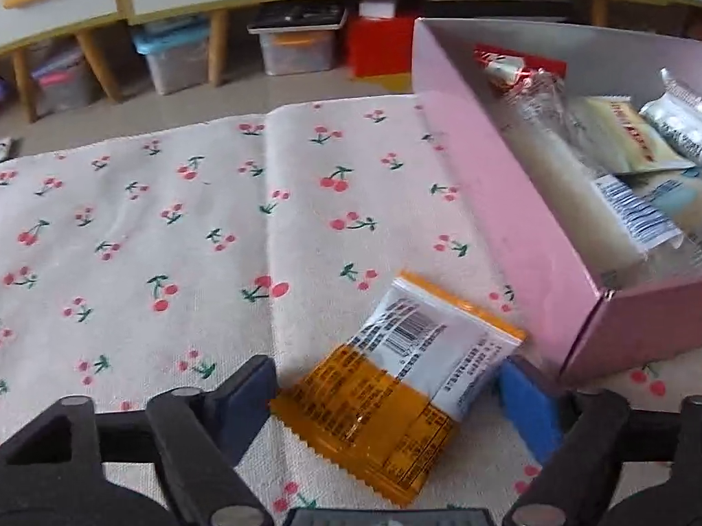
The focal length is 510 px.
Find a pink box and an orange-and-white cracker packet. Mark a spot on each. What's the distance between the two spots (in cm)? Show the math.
Pink box: pixel (588, 330), depth: about 13.3 cm
Orange-and-white cracker packet: pixel (382, 405), depth: about 13.8 cm
Gap across the image: about 6.1 cm
Depth gap = 13.8 - 13.3 = 0.5 cm
Total distance = sqrt(gap across the image^2 + depth gap^2) = sqrt(6.1^2 + 0.5^2) = 6.1 cm
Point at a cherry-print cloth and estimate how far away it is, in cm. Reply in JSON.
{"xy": [115, 271], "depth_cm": 19.1}
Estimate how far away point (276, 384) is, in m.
0.147
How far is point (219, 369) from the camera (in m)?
0.162
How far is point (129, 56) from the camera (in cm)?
96.4
